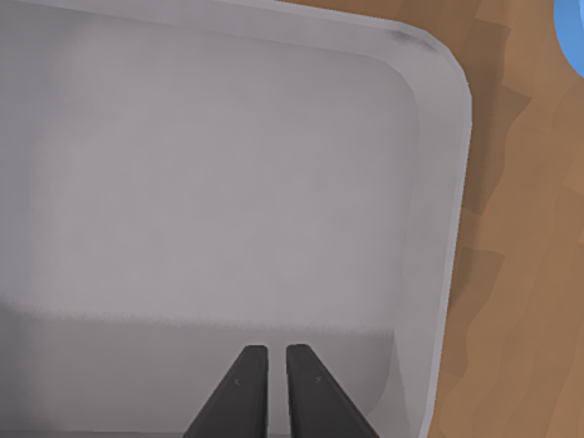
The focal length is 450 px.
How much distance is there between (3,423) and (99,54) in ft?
0.59

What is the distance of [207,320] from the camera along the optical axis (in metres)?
0.23

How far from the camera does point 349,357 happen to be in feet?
0.79

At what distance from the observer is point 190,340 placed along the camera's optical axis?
0.22 meters

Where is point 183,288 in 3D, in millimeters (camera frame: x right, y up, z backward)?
(-54, -34, -220)

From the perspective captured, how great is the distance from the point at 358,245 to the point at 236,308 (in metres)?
0.07

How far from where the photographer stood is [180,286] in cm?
22.0

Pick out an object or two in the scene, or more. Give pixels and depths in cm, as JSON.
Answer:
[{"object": "tray", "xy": [140, 219], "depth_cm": 21.2}]

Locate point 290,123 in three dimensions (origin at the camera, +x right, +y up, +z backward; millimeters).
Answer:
(-1, 47, -221)

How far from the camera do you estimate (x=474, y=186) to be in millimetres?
248

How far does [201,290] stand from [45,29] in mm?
141

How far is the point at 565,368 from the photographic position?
10.72 inches

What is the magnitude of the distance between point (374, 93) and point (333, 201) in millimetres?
59

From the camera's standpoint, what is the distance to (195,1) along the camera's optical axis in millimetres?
173

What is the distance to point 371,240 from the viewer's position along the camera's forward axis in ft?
0.78
